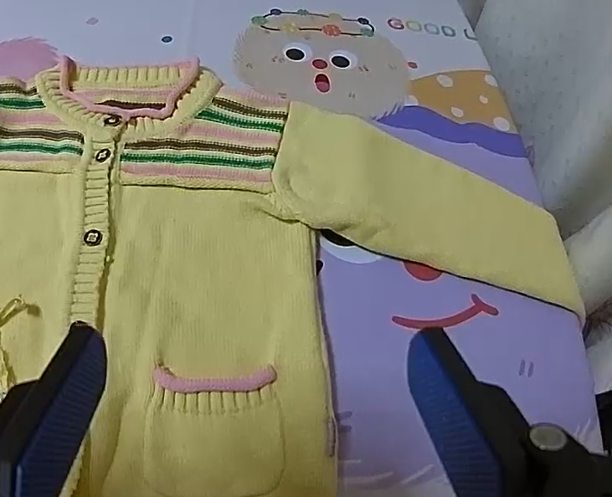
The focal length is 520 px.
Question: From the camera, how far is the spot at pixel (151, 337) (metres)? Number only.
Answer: 0.315

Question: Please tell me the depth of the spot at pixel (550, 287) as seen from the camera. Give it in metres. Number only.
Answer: 0.383

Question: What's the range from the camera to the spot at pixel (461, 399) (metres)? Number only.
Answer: 0.097

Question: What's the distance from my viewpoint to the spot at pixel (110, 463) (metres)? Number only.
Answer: 0.271

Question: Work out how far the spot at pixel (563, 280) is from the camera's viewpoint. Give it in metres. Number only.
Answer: 0.388

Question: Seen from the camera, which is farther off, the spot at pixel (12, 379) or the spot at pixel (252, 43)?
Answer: spot at pixel (252, 43)

